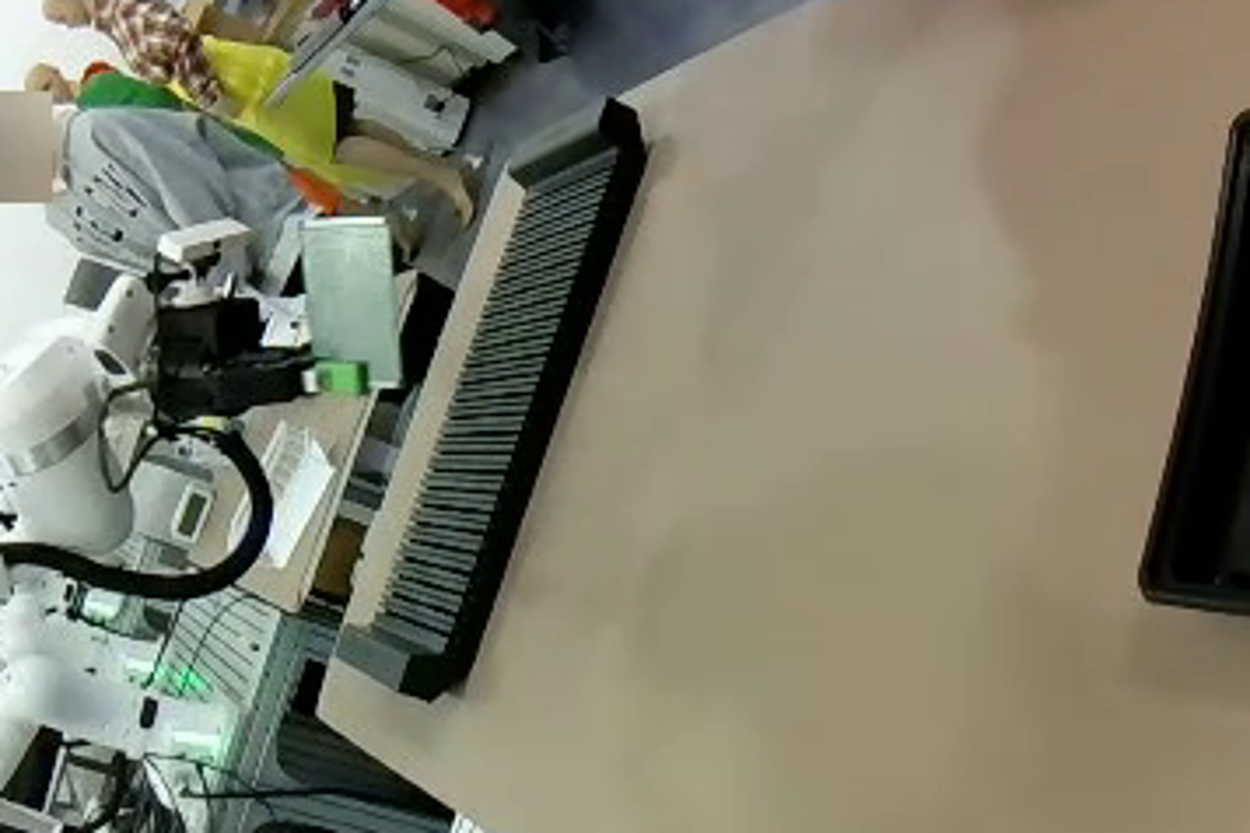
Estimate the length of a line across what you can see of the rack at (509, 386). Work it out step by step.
Actual size ~ 47.2 cm
Edges: (395, 686), (602, 106)
Size in the image = sqrt((602 - 395)**2 + (686 - 106)**2) = 616 px
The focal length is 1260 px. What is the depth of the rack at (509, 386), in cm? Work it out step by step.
Distance = focal length * actual size / size in the image = 1260 * 47.2 / 616 = 96.5 cm
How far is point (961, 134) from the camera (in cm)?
60.5
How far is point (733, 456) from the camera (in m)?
0.71
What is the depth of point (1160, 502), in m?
0.39
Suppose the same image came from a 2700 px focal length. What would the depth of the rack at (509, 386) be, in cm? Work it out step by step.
Distance = focal length * actual size / size in the image = 2700 * 47.2 / 616 = 206.9 cm
